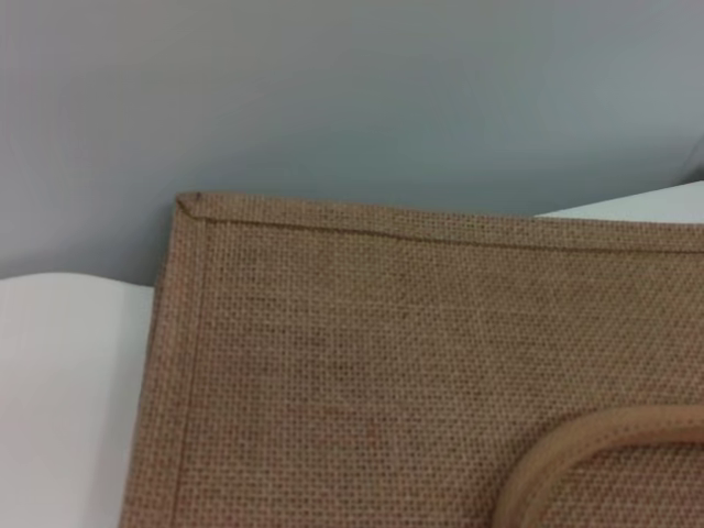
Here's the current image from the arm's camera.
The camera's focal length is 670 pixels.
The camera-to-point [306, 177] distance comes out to 310 millimeters.
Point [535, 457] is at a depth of 241 millimeters.
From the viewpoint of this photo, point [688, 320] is 295 millimeters away.
